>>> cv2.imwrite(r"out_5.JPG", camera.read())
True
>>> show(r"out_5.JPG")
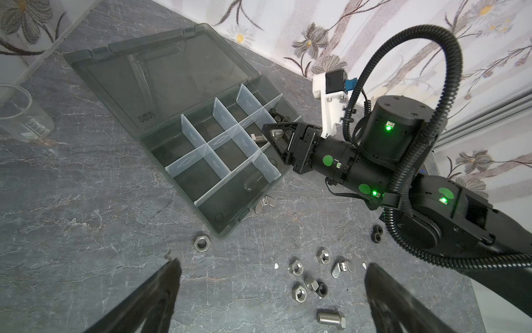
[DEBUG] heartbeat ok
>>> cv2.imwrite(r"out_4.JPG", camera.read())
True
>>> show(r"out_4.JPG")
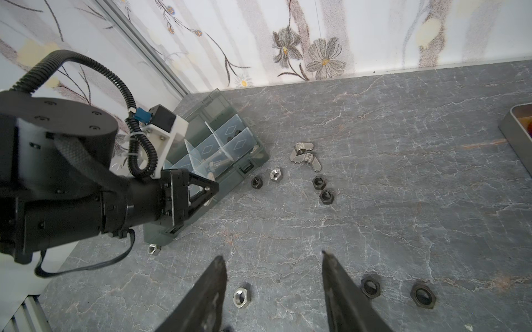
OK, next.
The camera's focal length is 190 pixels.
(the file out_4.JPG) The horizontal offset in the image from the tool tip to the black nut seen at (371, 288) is 4.9 inches right.
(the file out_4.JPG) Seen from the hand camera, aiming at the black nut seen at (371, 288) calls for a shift down.
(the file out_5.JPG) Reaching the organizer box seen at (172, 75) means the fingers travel 8.2 inches left, 2.7 inches up and 14.8 inches forward.
